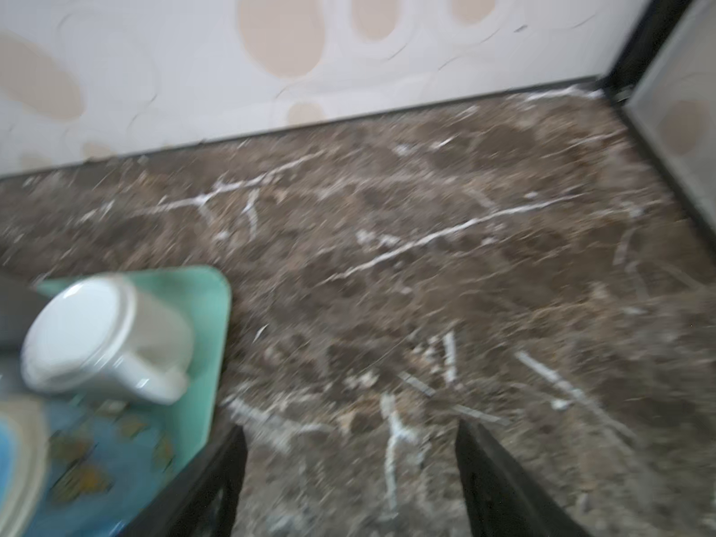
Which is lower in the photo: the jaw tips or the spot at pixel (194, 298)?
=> the jaw tips
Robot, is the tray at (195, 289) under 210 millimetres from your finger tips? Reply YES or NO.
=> NO
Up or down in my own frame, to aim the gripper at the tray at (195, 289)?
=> down
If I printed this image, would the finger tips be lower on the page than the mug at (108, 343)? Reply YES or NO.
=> YES
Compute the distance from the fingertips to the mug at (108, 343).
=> roughly 204 millimetres
